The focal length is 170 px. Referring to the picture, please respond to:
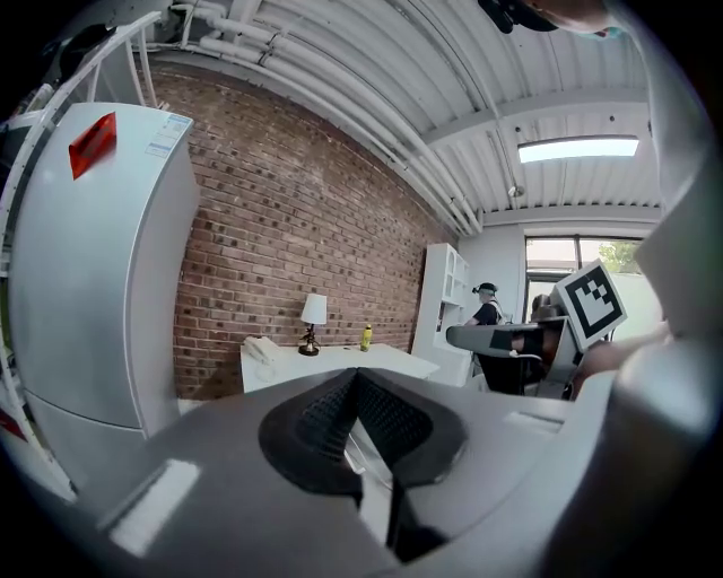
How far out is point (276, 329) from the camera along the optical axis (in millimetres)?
1004

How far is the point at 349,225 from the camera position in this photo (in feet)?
4.350

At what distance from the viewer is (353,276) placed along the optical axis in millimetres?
1382

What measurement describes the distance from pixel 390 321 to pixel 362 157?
1656 millimetres

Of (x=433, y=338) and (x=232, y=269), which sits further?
(x=433, y=338)

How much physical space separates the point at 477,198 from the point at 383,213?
7.110 feet

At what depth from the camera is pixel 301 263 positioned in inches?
42.83

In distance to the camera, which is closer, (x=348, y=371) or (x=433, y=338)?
(x=348, y=371)

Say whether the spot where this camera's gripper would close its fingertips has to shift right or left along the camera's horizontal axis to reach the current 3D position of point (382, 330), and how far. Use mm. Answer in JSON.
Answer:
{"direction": "right", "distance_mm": 226}

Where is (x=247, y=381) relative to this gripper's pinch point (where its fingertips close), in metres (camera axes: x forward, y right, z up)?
(0.445, -0.451, -0.321)

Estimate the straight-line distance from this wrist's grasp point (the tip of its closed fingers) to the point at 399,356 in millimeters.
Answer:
1353

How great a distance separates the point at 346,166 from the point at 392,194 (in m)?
0.621

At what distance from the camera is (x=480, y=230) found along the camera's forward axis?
2.626 meters

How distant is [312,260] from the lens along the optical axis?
114.0 centimetres

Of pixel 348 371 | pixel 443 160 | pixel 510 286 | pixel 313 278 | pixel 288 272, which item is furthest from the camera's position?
pixel 510 286

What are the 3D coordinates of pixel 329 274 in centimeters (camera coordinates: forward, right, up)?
(123.8, -22.1, 9.4)

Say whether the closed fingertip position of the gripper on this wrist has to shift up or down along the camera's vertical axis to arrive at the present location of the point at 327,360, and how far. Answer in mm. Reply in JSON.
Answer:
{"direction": "down", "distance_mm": 394}

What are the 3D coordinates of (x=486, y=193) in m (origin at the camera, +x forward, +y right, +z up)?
(2.189, 2.086, 1.548)

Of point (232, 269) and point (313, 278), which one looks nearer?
point (232, 269)

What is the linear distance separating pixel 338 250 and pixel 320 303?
18.36 inches

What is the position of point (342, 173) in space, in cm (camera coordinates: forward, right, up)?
(124.3, -13.5, 94.7)

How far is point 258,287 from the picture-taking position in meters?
0.921

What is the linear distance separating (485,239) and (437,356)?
2.480 meters

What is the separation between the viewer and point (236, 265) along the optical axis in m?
0.832

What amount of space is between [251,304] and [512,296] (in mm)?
3526

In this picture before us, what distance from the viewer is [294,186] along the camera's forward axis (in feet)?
3.285

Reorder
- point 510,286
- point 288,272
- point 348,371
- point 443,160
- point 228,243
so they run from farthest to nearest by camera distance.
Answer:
1. point 510,286
2. point 443,160
3. point 288,272
4. point 228,243
5. point 348,371
